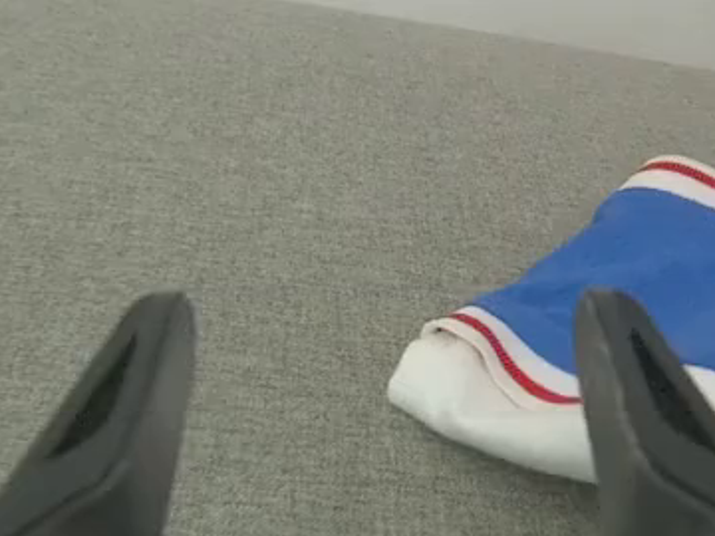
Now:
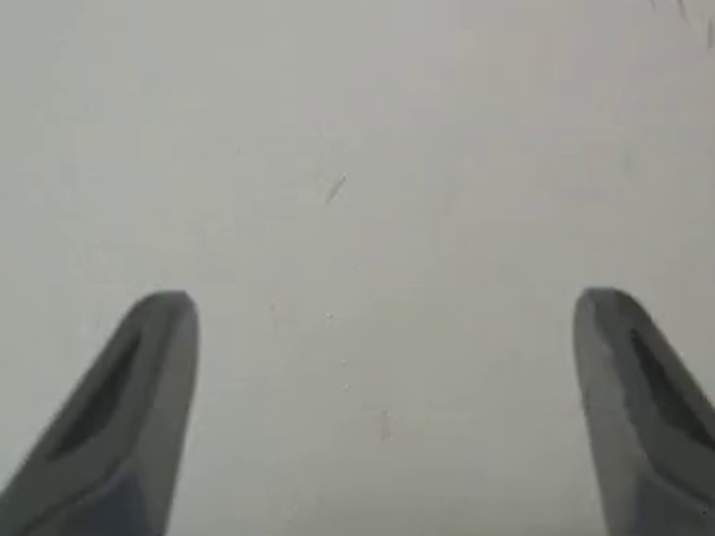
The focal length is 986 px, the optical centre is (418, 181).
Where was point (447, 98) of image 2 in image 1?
out of view
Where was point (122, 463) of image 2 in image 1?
on the gripper
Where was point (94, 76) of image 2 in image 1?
out of view
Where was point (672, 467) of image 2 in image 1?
on the gripper
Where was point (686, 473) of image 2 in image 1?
on the gripper
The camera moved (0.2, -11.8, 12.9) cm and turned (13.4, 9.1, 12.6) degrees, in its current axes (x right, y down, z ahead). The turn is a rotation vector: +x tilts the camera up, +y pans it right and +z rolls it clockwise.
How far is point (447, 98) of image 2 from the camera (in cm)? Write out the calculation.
Match in image 1: out of view, so can't triangulate
Depth ≈ 43.6 cm
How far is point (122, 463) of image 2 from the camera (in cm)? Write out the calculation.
Match in image 1: it moves with the camera, so can't triangulate
Depth ≈ 8.0 cm
